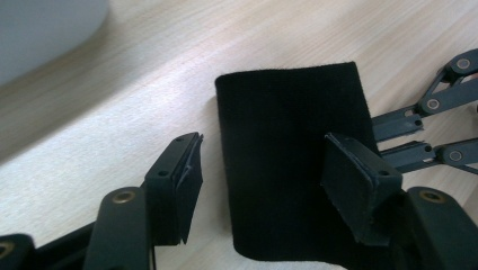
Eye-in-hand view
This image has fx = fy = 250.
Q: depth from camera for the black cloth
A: Approximately 102mm.
